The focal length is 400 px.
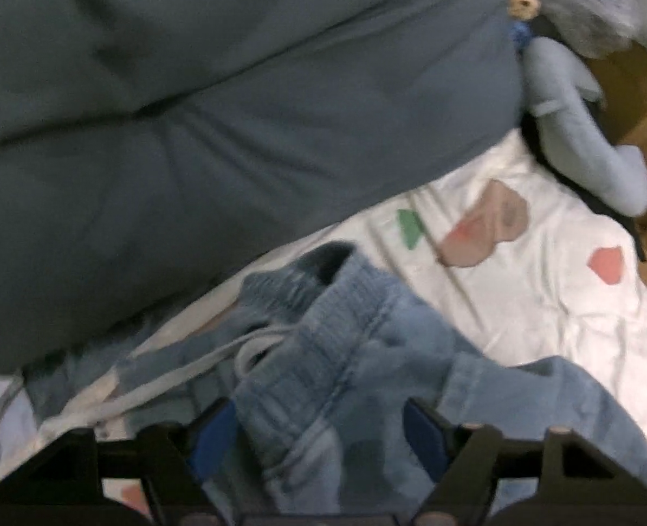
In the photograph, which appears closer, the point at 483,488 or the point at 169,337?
the point at 483,488

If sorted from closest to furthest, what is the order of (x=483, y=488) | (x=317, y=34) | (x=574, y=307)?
(x=483, y=488) < (x=317, y=34) < (x=574, y=307)

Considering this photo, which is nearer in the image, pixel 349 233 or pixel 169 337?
pixel 169 337

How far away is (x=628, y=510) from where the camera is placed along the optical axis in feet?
0.15

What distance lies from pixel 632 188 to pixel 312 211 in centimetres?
43.9

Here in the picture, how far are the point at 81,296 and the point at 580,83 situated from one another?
662 millimetres

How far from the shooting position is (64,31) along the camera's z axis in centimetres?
20.4

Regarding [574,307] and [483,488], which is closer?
[483,488]

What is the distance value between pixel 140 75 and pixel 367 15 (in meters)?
0.20

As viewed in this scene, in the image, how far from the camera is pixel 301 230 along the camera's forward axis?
0.42m

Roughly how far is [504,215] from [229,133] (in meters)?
0.33

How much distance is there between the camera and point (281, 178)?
0.38m

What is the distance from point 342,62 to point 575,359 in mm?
393

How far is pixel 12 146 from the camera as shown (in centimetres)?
23.7

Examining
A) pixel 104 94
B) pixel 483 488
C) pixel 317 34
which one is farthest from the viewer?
pixel 317 34

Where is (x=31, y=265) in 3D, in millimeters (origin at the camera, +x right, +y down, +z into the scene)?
(-249, -4, 277)

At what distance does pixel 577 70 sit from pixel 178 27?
52.4 centimetres

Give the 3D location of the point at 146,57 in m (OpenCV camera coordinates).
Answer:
(-0.131, -0.158, 0.252)

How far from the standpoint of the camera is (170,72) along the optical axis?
27.2 cm

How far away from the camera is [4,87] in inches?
7.90

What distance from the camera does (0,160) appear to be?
23.1 cm

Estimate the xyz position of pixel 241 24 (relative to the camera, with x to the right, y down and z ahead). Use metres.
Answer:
(-0.063, -0.191, 0.273)

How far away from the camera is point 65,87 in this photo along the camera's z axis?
23.1cm
